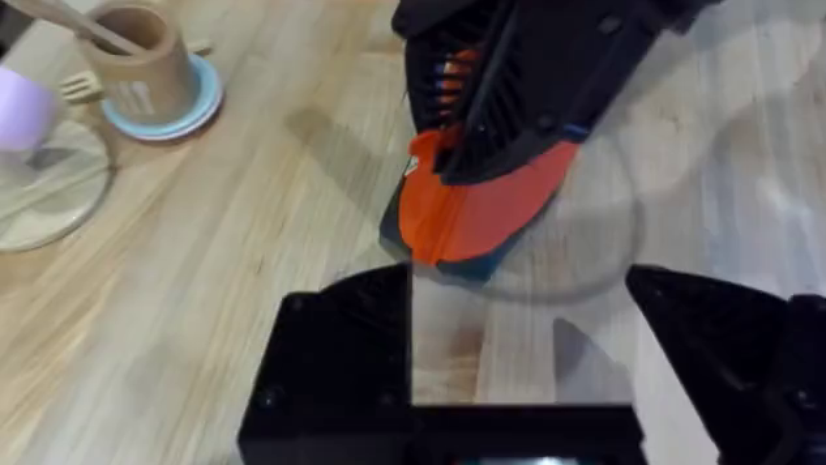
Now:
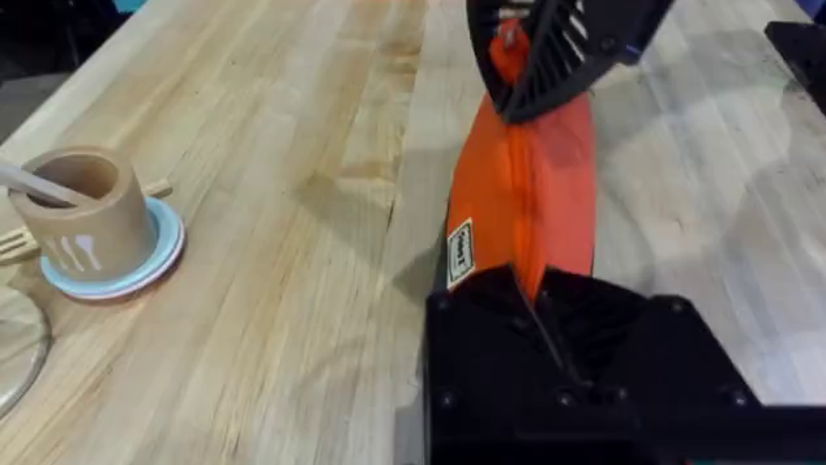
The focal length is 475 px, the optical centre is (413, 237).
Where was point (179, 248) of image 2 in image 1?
[218, 102]
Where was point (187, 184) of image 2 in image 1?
[226, 45]
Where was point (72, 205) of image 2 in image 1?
[128, 53]
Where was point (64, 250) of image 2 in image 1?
[123, 93]
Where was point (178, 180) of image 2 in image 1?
[218, 41]
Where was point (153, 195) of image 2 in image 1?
[196, 52]
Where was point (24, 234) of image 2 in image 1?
[87, 78]
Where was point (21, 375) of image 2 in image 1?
[95, 193]
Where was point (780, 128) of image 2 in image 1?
[813, 38]
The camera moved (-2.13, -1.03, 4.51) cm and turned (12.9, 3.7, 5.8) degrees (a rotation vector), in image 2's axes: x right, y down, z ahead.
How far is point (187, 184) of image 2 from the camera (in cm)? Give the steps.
Match in image 1: (226, 45)
Lens distortion: small
With the camera's turn undone = (226, 45) rotated by (-12.9, -3.7, -5.8) degrees = (189, 177)
Disparity in y = 177 - 184 = -7 px, too small to triangulate
Depth by eye ≈ 35.5 cm
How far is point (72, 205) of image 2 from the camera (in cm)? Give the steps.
Match in image 1: (128, 53)
Lens distortion: small
With the camera's turn undone = (128, 53) rotated by (-12.9, -3.7, -5.8) degrees = (89, 193)
Disparity in x = 89 - 72 = 17 px
Pixels from centre = 89 - 413 = -324 px
Depth = (focal length · move right - pixels from centre · move ahead) / disparity = (475 · (-2.13) - (-324) · 4.51) / 17 = (-1011.75 - (-1461.24)) / 17 = 449.49 / 17 = 26.4 cm
